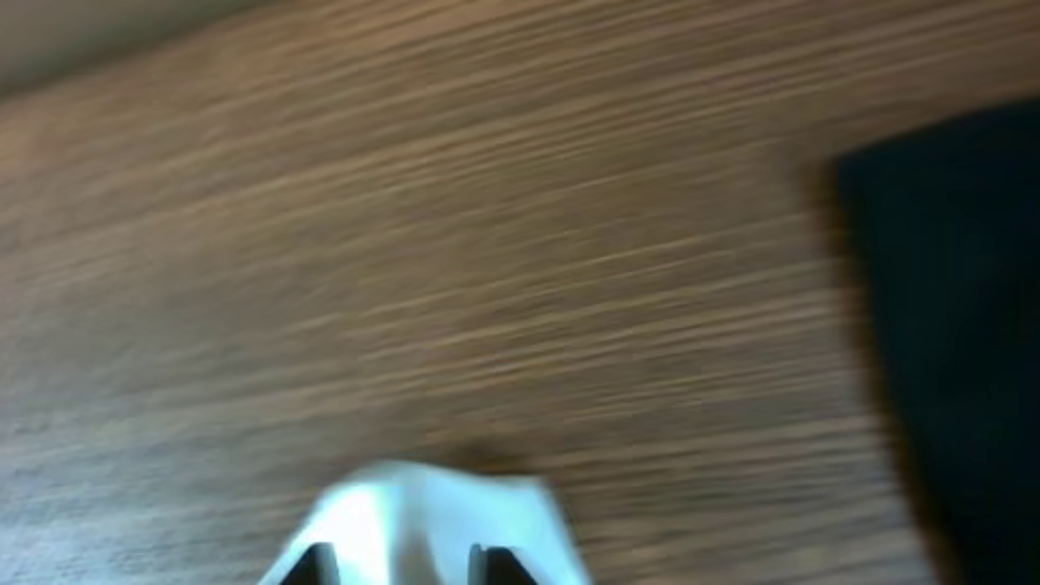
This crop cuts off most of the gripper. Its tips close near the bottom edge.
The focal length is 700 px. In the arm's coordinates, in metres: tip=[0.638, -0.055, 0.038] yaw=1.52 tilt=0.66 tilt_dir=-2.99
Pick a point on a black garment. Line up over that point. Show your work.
Black garment: pixel (976, 198)
Spot straight below the gripper: (451, 548)
Offset right in the picture ≈ 0.100 m
Offset up in the picture ≈ 0.064 m
Picture right, in the arm's axes = (cos(yaw), sin(yaw)) = (cos(1.52), sin(1.52)) = (0.051, 0.999)
Picture up, in the arm's axes = (-sin(yaw), cos(yaw)) = (-0.999, 0.051)
Move = offset right * picture right + offset up * picture up = 0.100 * (0.051, 0.999) + 0.064 * (-0.999, 0.051) = (-0.059, 0.103) m
New position = tip + move = (0.638, -0.055) + (-0.059, 0.103) = (0.579, 0.048) m
Length of the move = sqrt((-0.059)^2 + 0.103^2) = 0.119 m
Already lined up (within 0.02 m)? 0.119 >= 0.02, so no
